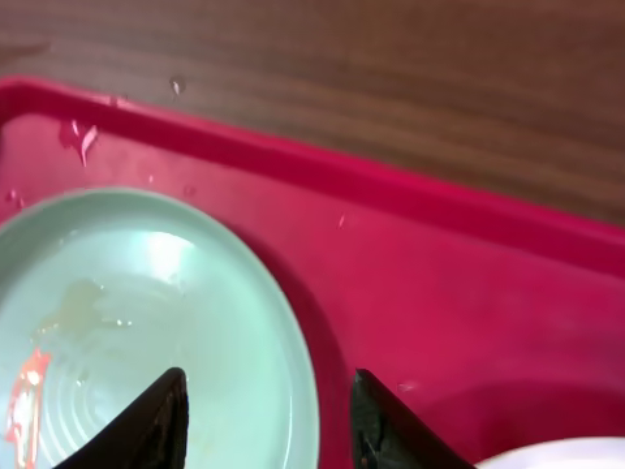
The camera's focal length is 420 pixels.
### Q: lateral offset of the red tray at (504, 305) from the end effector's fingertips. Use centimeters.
right by 9.1

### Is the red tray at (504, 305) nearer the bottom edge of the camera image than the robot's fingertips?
no

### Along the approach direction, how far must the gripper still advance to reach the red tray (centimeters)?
6.4

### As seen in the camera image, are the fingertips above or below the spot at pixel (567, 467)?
above

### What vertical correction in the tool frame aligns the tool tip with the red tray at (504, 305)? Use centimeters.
down by 2.1

